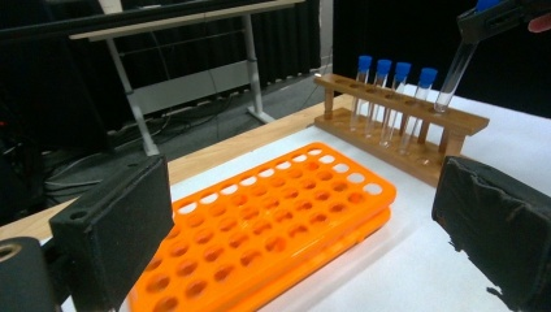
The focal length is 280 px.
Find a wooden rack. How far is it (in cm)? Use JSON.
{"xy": [461, 124], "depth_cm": 28.9}
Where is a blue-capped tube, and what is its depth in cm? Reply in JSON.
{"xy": [364, 60], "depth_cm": 37.7}
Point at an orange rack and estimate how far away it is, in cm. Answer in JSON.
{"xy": [272, 222], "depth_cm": 24.8}
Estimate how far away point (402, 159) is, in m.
0.367
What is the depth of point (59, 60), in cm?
127.1
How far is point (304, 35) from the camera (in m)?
2.515
